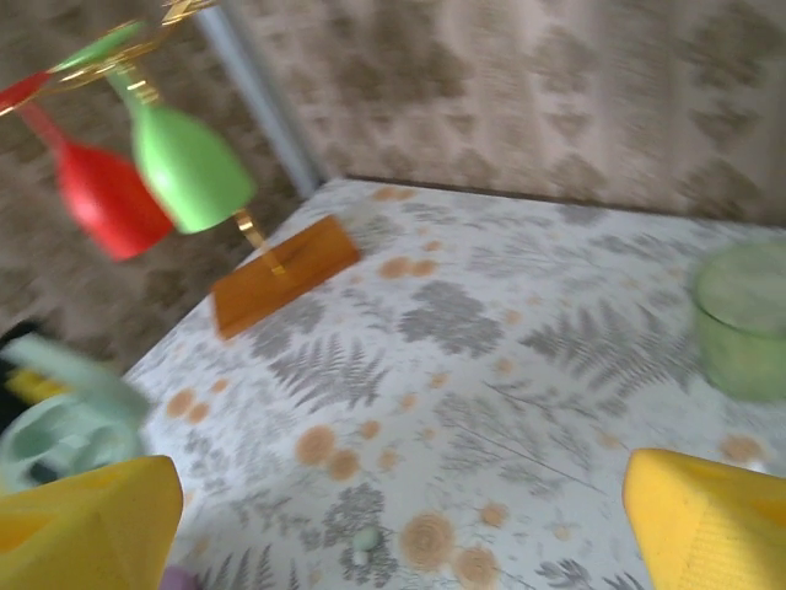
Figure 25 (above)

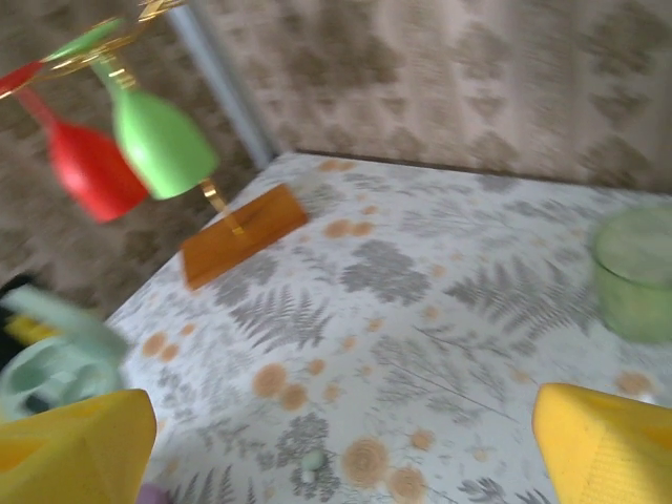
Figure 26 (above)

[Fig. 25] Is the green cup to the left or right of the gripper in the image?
Right

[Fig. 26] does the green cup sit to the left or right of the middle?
Right

